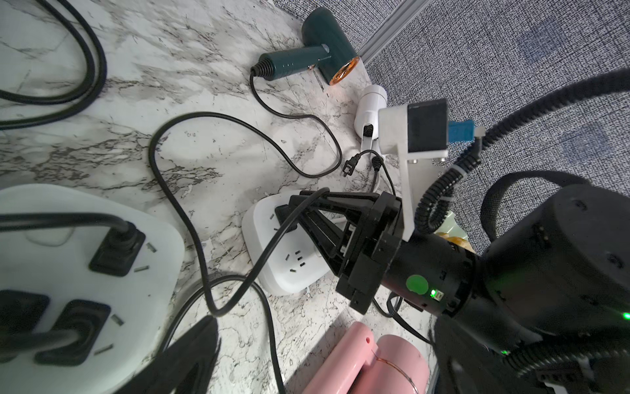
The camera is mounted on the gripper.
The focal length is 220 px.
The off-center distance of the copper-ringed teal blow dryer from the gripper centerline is 1.5 cm right.
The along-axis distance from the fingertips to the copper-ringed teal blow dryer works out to 42.0 cm.
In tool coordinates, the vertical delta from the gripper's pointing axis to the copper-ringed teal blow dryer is 13.3 cm up.
